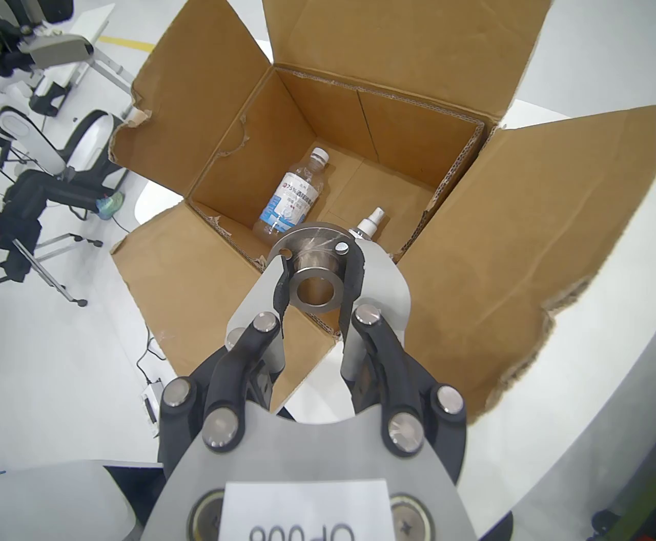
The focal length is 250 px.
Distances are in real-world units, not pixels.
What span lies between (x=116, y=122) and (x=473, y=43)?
228.4cm

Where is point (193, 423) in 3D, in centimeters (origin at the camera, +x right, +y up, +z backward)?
(-3.5, -4.5, -6.5)

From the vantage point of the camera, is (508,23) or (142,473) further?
(142,473)

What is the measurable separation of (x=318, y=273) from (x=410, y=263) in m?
0.105

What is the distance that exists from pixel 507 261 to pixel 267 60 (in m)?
0.393

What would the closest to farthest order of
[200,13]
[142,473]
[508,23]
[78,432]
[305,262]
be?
[305,262], [508,23], [200,13], [142,473], [78,432]

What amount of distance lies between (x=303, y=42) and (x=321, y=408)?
49.3 cm

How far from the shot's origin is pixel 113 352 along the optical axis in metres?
1.513

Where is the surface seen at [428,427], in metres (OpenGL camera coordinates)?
(0.031, -0.047, -0.066)

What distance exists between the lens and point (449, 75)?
198mm

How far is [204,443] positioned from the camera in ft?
0.182

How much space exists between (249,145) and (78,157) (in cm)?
207.1

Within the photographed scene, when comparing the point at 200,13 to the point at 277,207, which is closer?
the point at 200,13

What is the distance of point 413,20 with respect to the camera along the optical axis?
18.9 cm

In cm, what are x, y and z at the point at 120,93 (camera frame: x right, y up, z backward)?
(-184.6, 153.5, -213.6)

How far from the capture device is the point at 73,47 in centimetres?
18.8

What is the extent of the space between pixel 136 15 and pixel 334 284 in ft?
13.743

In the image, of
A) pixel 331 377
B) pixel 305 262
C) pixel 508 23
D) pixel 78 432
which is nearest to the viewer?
pixel 305 262

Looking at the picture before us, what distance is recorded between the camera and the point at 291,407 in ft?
1.275

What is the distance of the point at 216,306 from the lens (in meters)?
0.252

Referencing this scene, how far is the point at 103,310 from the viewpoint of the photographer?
5.371ft

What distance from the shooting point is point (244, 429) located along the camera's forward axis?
5.8 cm

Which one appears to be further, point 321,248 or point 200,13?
point 200,13
